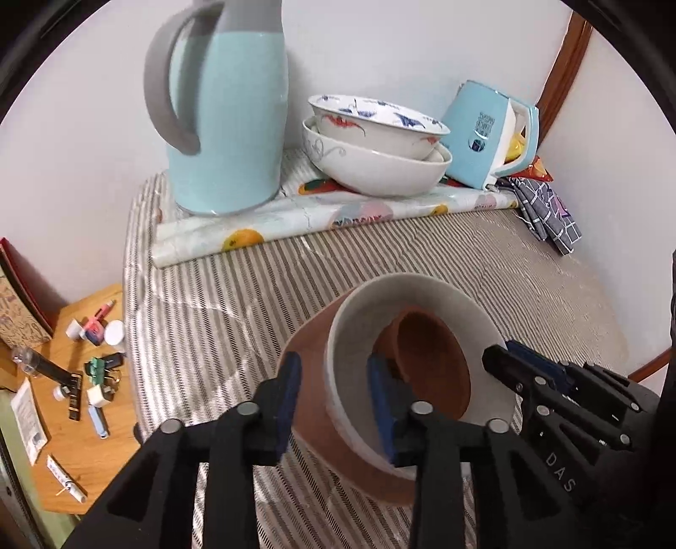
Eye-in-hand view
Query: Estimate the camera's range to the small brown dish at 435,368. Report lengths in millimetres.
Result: 134 mm
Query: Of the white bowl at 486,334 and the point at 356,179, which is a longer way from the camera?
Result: the point at 356,179
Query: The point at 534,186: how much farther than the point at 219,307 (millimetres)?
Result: 208 mm
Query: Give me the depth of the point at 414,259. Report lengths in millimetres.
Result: 270 mm
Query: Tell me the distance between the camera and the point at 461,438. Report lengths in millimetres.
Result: 65 mm
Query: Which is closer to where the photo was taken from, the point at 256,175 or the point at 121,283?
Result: the point at 256,175
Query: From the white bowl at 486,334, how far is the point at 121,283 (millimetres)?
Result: 533 mm
